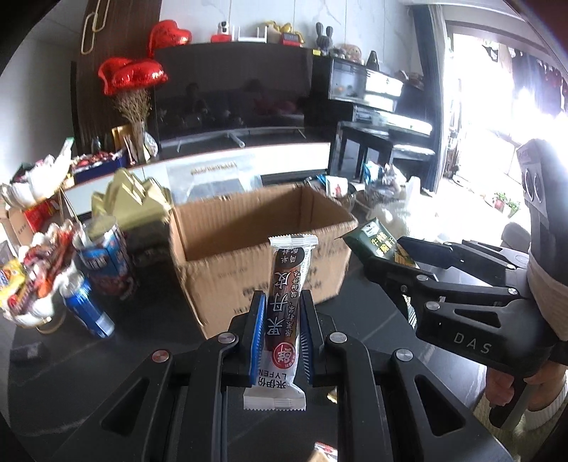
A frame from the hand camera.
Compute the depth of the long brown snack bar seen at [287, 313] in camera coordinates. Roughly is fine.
About 111 mm from the camera.
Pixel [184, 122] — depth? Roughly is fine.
Roughly 1235 mm.
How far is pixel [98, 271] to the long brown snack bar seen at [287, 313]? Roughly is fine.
Estimated: 330 mm.
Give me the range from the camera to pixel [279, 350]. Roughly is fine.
102 mm.
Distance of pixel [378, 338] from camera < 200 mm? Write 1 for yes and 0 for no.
0
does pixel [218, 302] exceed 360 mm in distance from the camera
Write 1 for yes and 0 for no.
0
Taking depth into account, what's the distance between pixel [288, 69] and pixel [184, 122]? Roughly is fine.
About 851 mm apart.
